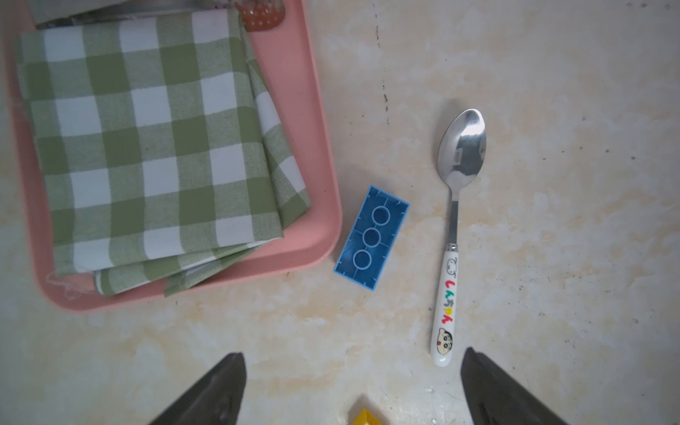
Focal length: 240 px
How far does the counter at (x=551, y=220) sit from the blue brick at (x=371, y=238) (centimetres)?
Answer: ~15.3 centimetres.
How far into the scene is the blue brick at (x=371, y=238), counting from the camera (centimetres)?
Answer: ~16.9 centimetres.
Check whether the spot at (x=217, y=24) lies at a greater depth than the counter at (x=551, y=220). Return a boolean.
Answer: False
Has the pink tray at (x=323, y=205) got more than 8 centimetres of space between it and the camera? Return a boolean.
Answer: True
How far are the spoon at (x=452, y=236) and the pink tray at (x=323, y=205) from each other (centimetres)?
Answer: ~10.3 centimetres.
How much distance separates the camera from the spot at (x=83, y=92) (centimetres)?
Answer: ~15.9 centimetres.
